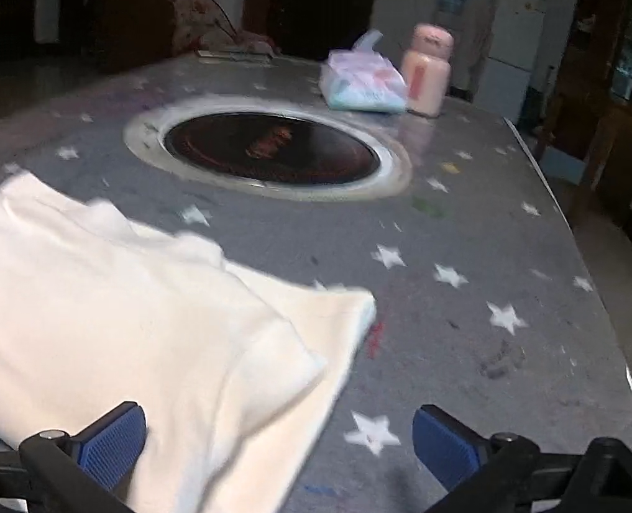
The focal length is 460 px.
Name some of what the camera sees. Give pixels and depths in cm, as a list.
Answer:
- garment (105, 321): 19.8 cm

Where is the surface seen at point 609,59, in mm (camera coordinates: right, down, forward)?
(2735, -1867, 3355)

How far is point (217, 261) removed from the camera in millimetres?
263

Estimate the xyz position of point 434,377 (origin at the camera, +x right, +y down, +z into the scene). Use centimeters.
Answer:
(6.4, 6.3, 23.6)

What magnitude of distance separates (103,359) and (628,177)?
3203 millimetres

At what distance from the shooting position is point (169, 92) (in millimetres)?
625

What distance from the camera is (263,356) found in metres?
0.190

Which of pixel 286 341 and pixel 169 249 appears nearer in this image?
pixel 286 341

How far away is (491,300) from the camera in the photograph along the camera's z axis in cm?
30.9

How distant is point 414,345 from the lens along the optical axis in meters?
0.255

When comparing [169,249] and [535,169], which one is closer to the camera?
[169,249]

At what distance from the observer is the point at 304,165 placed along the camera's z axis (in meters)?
0.458

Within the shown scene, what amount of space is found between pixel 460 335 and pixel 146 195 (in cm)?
25.2

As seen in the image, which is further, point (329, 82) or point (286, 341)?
point (329, 82)

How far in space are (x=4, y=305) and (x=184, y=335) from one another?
0.096 meters

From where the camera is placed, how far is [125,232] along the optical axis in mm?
266

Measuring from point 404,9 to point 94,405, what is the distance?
4.901 m

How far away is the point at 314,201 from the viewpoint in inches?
15.19
